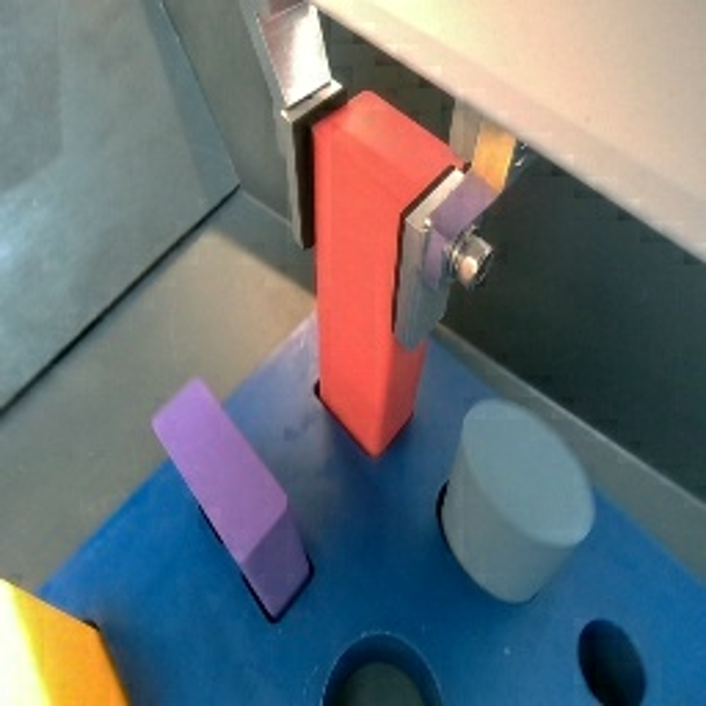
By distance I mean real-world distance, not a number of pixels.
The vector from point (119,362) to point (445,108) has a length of 0.236 m.
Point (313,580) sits 0.159 m from the camera.
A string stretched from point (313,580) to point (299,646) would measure 0.017 m.
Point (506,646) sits 0.146 m from the camera.
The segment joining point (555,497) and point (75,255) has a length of 0.313 m.
